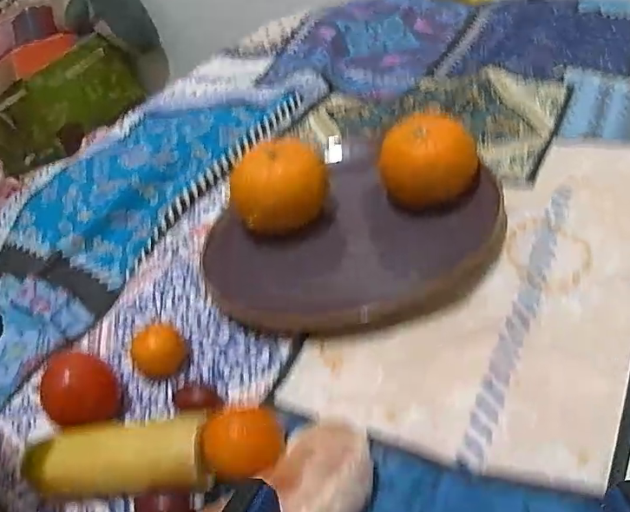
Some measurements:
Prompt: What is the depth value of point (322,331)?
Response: 28.4 centimetres

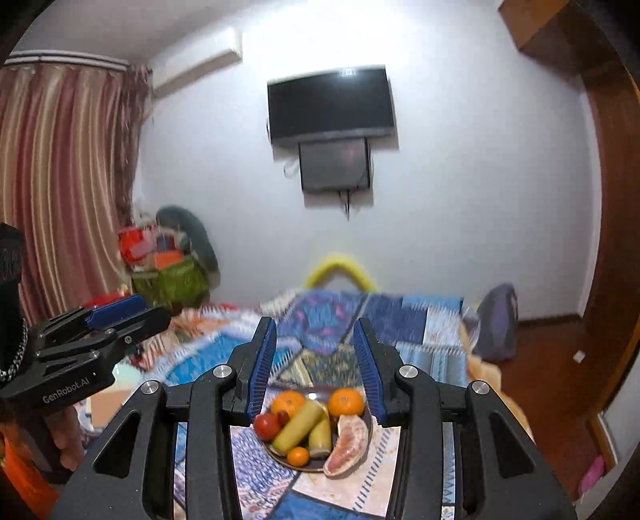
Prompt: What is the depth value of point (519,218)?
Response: 112.2 centimetres

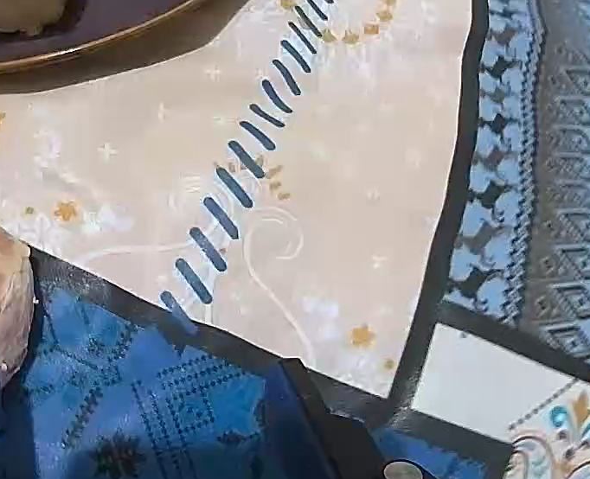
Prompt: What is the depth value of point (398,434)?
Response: 13.7 centimetres

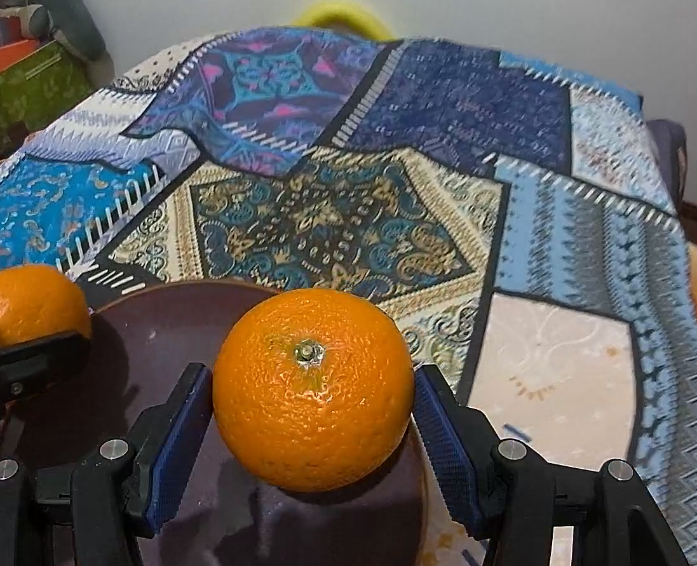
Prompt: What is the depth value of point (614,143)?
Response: 29.2 centimetres

